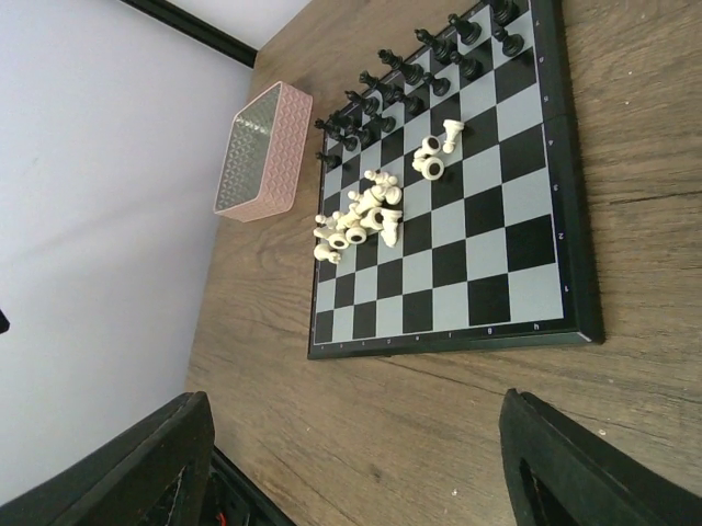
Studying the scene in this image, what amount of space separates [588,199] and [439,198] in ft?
0.36

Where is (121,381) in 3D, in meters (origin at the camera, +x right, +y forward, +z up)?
(-0.408, 0.760, -0.213)

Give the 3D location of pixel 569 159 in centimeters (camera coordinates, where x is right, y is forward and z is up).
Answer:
(13.4, 25.8, 6.3)

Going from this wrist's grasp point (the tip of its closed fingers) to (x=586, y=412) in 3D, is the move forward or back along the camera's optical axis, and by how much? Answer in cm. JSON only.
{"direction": "forward", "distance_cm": 14.0}

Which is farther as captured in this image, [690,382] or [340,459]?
[340,459]

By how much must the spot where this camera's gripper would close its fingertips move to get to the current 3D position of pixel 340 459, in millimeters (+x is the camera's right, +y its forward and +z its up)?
(-9, 294, -146)

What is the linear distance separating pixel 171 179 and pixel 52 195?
198 mm

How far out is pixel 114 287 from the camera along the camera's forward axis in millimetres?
756

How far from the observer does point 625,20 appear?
26.5 cm

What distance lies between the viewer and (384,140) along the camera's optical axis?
0.41 m

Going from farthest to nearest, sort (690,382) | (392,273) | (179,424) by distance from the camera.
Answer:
(392,273), (690,382), (179,424)

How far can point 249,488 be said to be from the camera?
19.64 inches

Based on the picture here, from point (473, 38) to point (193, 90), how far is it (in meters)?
0.67

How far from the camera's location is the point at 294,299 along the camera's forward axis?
1.704 ft

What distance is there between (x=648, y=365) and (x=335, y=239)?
10.56 inches

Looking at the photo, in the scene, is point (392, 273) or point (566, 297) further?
point (392, 273)

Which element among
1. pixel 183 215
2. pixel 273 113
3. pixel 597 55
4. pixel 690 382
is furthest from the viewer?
pixel 183 215

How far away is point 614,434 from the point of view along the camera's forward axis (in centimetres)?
22.2

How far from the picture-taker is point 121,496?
0.06 metres

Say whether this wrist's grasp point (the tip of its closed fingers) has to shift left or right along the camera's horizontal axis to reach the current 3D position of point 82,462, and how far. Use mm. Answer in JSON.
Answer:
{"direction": "left", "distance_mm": 41}

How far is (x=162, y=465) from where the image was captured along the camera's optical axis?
75 mm

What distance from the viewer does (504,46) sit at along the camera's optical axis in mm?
311

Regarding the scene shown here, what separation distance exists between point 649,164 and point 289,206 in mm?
421

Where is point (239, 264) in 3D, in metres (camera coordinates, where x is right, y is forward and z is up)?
(-0.174, 0.682, -0.003)

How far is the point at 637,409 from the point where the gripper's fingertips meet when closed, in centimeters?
19.4

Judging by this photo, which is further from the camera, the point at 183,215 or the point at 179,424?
the point at 183,215

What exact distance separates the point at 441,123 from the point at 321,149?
22.4cm
